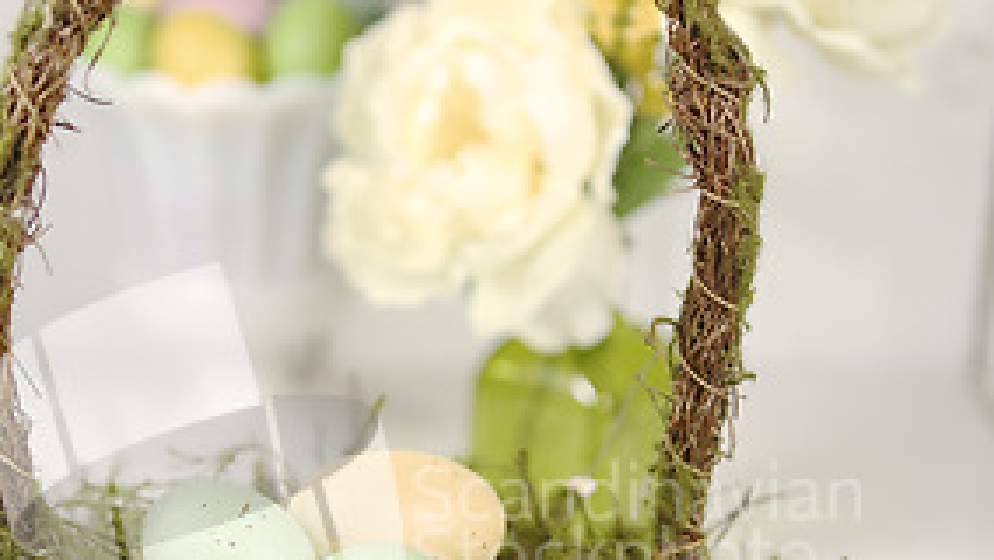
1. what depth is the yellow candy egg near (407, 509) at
65.7 cm
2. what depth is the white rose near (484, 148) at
78.7 cm
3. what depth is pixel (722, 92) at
59.9 cm
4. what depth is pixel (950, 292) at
104.9 cm
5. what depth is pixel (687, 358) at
61.6 cm
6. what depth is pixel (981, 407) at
101.0 cm
